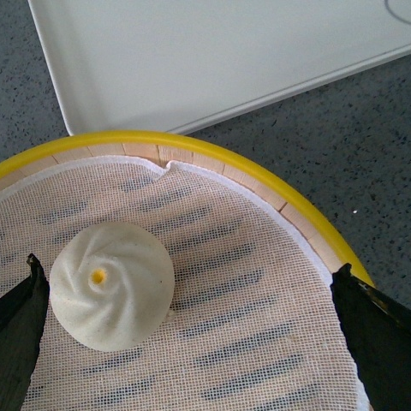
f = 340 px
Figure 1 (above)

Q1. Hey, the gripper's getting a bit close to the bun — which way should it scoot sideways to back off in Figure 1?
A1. right

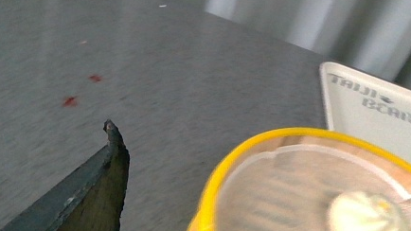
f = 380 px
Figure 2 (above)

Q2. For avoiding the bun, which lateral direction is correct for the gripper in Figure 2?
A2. left

